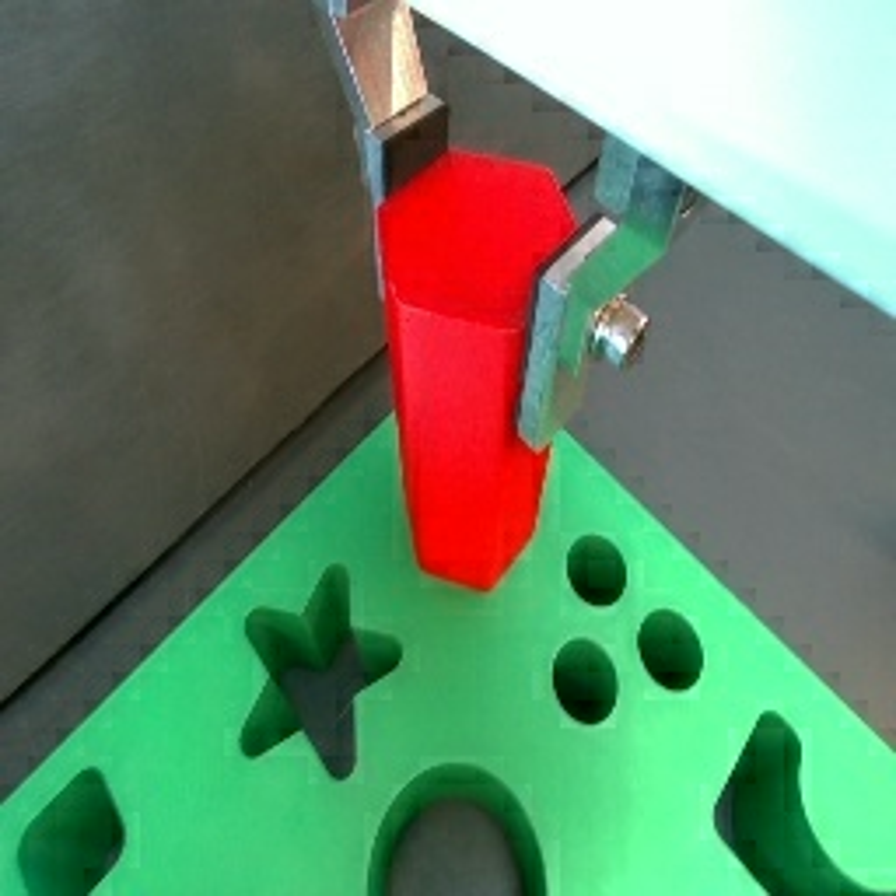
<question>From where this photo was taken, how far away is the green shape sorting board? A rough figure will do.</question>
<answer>18 cm</answer>
